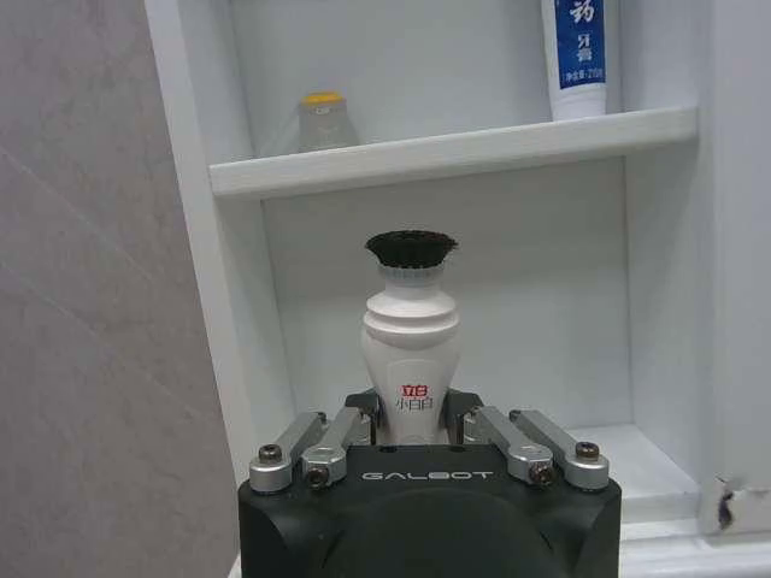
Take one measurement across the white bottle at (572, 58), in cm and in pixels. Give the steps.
Actual size ≈ 3.3 cm
Edges: (547, 60), (604, 57)
Size in pixels = sqrt((604 - 547)^2 + (60 - 57)^2) = 57 px
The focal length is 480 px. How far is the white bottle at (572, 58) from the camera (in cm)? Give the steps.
Distance = focal length * actual size / size in pixels = 480 * 3.3 / 57 = 27.8 cm
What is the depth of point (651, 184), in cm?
30.9
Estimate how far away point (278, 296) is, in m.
0.364
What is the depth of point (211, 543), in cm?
41.4
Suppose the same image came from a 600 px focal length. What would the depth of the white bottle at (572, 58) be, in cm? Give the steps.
Distance = focal length * actual size / size in pixels = 600 * 3.3 / 57 = 34.7 cm
